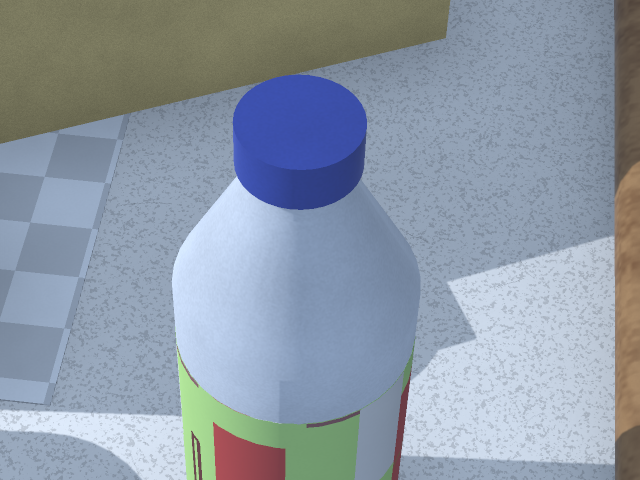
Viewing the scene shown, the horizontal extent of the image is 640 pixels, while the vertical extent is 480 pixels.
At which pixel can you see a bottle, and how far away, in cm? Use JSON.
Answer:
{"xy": [295, 301], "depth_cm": 35.2}

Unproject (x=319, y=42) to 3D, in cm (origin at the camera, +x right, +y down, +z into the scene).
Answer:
(0.0, -7.9, 60.6)

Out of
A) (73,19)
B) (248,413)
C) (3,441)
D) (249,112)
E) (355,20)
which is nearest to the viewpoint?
(249,112)

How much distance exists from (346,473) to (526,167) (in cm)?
21.9

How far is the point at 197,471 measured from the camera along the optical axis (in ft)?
1.37

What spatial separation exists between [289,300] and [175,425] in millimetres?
164

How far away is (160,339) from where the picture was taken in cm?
52.6

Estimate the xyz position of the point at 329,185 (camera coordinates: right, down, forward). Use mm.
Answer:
(2, -12, 334)

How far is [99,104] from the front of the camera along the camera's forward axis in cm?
58.8

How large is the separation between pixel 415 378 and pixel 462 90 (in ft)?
0.47

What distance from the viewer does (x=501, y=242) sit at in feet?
1.83

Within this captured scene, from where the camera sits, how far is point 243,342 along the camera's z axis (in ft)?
1.18

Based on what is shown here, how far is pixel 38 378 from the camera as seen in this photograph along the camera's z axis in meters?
0.51

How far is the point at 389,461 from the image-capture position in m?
0.41

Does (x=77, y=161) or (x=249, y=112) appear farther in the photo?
(x=77, y=161)

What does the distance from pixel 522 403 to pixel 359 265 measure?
17.6 cm

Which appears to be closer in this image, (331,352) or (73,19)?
(331,352)

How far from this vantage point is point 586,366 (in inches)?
20.60
